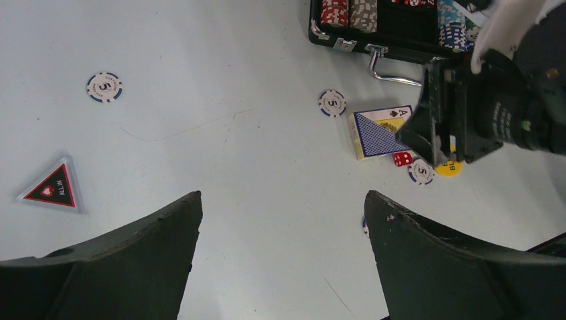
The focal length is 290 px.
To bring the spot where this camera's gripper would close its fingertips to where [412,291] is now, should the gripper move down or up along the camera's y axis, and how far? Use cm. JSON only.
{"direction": "down", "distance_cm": 2.4}

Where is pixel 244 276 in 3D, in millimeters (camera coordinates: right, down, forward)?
(-49, 139, 343)

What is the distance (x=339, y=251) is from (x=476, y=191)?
0.233m

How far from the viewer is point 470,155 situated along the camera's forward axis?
0.260 metres

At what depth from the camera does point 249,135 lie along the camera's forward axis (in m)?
0.380

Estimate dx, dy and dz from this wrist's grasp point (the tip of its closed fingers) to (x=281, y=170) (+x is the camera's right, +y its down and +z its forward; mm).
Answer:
(-3, -6, 228)

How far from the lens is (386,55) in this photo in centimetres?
42.1

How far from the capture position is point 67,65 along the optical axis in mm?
357

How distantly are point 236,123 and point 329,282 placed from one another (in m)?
0.236

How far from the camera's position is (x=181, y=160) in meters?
0.358

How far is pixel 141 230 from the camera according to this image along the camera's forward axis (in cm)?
9.2

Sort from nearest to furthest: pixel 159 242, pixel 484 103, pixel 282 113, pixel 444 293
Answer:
pixel 444 293
pixel 159 242
pixel 484 103
pixel 282 113

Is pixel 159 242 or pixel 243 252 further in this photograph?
pixel 243 252

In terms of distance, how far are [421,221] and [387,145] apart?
30.7 centimetres

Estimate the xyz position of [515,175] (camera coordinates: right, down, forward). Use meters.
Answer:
(0.358, 0.023, 0.441)

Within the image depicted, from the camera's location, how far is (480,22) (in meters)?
0.224

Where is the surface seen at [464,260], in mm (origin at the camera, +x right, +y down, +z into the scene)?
(41, 23, 66)

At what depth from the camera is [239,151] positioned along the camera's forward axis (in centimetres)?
37.3

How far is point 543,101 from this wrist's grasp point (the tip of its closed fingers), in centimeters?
15.7

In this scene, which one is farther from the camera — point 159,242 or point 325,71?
point 325,71

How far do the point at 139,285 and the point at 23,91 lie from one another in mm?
392

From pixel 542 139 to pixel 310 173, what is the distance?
0.238 meters

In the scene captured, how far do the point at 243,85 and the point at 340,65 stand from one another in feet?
0.489

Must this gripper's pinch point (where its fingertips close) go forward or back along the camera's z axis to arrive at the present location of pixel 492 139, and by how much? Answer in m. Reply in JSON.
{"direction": "forward", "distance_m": 0.092}

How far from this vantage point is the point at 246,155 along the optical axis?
373mm

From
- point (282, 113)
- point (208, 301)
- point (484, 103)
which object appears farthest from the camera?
point (282, 113)

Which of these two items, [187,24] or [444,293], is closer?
[444,293]
